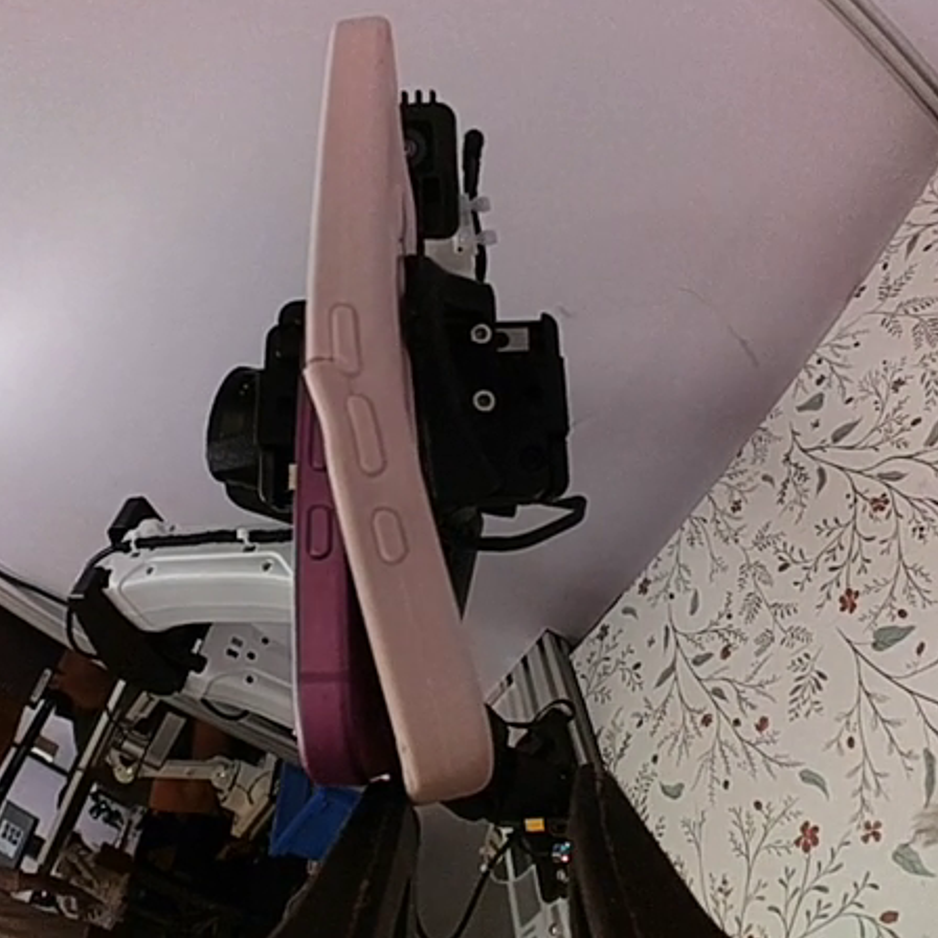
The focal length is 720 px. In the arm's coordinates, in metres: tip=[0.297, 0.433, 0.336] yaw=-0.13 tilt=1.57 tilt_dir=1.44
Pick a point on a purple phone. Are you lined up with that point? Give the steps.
Purple phone: pixel (313, 612)
Going straight down, the gripper lands at: (490, 806)
Offset right in the picture ≈ 0.011 m (measured in the arm's xy plane; from this camera angle, the point appears left of the landing spot)
Offset up in the picture ≈ 0.008 m
Picture right, in the arm's axes = (cos(yaw), sin(yaw)) = (cos(-0.13), sin(-0.13)) = (0.992, -0.130)
Picture up, in the arm's axes = (-sin(yaw), cos(yaw)) = (0.130, 0.992)
Move = offset right * picture right + offset up * picture up = 0.011 * (0.992, -0.130) + 0.008 * (0.130, 0.992) = (0.012, 0.007) m
New position = tip + move = (0.297, 0.433) + (0.012, 0.007) = (0.309, 0.440) m
Length of the move = sqrt(0.012^2 + 0.007^2) = 0.014 m
Lined up (within 0.02 m)? 0.014 < 0.02, so yes
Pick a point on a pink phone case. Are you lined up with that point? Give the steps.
Pink phone case: pixel (377, 319)
Going straight down, the gripper lands at: (490, 806)
Offset right in the picture ≈ 0.039 m (measured in the arm's xy plane; from this camera angle, the point appears left of the landing spot)
Offset up in the picture ≈ 0.038 m
Picture right, in the arm's axes = (cos(yaw), sin(yaw)) = (cos(-0.13), sin(-0.13)) = (0.992, -0.130)
Picture up, in the arm's axes = (-sin(yaw), cos(yaw)) = (0.130, 0.992)
Move = offset right * picture right + offset up * picture up = 0.039 * (0.992, -0.130) + 0.038 * (0.130, 0.992) = (0.044, 0.033) m
New position = tip + move = (0.297, 0.433) + (0.044, 0.033) = (0.341, 0.466) m
Length of the move = sqrt(0.044^2 + 0.033^2) = 0.055 m
Lined up (within 0.02 m)? 0.055 >= 0.02, so no
